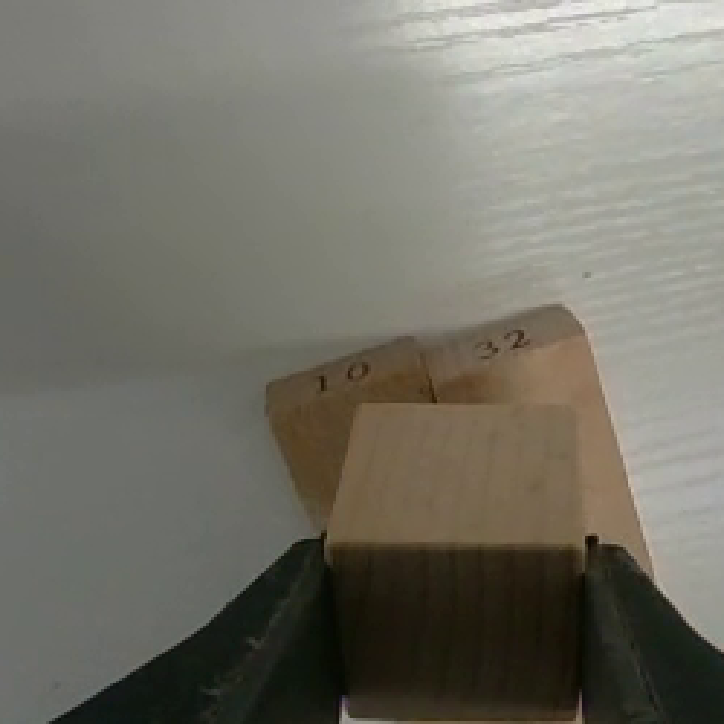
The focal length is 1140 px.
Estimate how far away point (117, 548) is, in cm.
18.6
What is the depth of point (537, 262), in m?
0.178
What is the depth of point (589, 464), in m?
0.180
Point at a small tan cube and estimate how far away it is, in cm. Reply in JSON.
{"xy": [459, 505], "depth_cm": 13.5}
